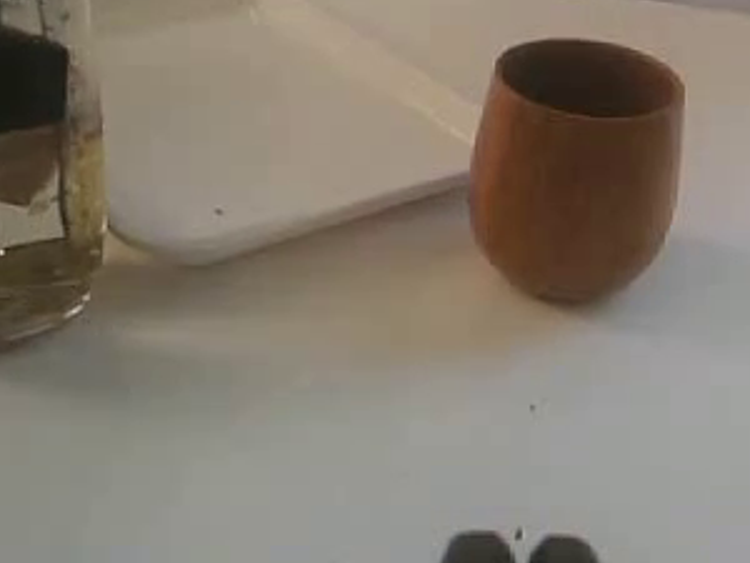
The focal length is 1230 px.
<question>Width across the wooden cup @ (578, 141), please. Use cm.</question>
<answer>7.1 cm</answer>
